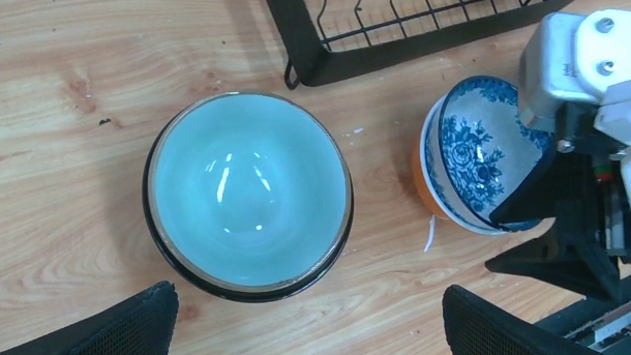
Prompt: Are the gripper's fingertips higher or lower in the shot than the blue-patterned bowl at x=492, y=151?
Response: lower

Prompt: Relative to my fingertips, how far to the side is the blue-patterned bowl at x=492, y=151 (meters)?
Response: 0.151 to the right

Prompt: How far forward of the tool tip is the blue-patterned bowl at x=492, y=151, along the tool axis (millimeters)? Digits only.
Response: 217

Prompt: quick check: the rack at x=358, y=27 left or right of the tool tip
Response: right

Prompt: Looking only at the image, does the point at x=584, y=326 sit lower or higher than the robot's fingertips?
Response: lower

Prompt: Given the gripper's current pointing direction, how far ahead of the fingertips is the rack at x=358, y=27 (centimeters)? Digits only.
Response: 30.3

